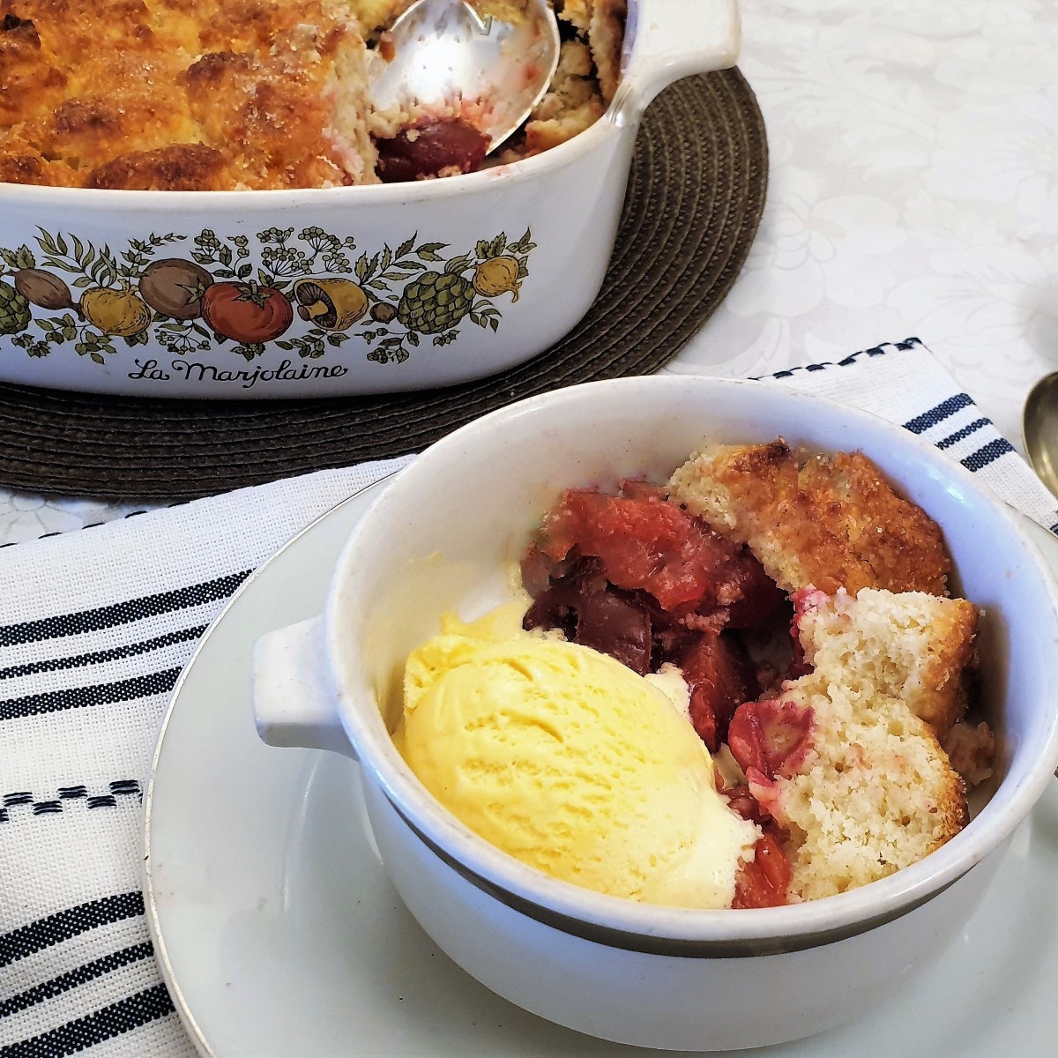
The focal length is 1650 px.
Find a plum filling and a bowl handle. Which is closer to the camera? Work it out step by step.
Plum filling: pixel (683, 624), depth ≈ 31.6 cm
Bowl handle: pixel (296, 689), depth ≈ 27.1 cm
Depths: 27.1 < 31.6
Answer: bowl handle
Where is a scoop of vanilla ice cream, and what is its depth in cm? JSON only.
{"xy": [569, 763], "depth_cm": 27.6}
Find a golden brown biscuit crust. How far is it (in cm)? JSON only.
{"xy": [815, 518], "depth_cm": 30.8}
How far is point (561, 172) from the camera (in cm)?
39.1
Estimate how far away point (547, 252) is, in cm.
41.1
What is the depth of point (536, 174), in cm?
38.6
